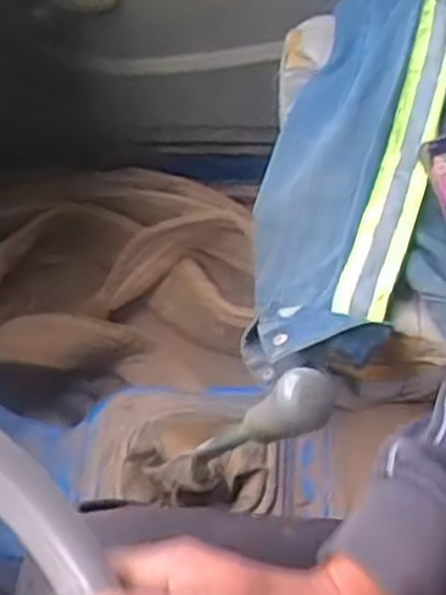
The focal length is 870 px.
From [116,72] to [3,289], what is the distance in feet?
1.13

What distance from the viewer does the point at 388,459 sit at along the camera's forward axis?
0.48 meters

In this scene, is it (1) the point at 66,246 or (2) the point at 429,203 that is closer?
(2) the point at 429,203

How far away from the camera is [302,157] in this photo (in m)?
0.85

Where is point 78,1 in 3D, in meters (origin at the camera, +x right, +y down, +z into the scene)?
(-0.163, -0.336, 1.046)

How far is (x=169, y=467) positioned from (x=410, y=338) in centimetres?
25.7

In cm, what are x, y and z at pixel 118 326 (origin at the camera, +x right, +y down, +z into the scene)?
(-13.9, 4.0, 118.4)

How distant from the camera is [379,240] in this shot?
0.79 m

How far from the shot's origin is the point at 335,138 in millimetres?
848

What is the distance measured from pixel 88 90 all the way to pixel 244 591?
87.6cm

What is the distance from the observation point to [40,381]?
1.10 metres

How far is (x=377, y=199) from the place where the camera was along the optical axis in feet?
2.66

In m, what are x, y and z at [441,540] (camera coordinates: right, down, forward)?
(0.117, 0.130, 0.450)

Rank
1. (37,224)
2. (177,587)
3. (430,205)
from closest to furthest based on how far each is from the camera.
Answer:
(177,587) → (430,205) → (37,224)

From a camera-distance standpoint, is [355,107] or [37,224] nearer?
[355,107]

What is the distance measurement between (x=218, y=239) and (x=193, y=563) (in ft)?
2.72

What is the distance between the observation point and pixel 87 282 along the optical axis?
1.30 meters

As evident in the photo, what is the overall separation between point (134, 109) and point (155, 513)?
747mm

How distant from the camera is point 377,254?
77.8 cm

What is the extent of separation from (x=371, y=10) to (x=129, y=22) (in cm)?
31.9

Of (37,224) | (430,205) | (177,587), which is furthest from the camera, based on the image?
(37,224)

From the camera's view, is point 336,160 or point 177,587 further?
point 336,160

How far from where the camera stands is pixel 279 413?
608 mm
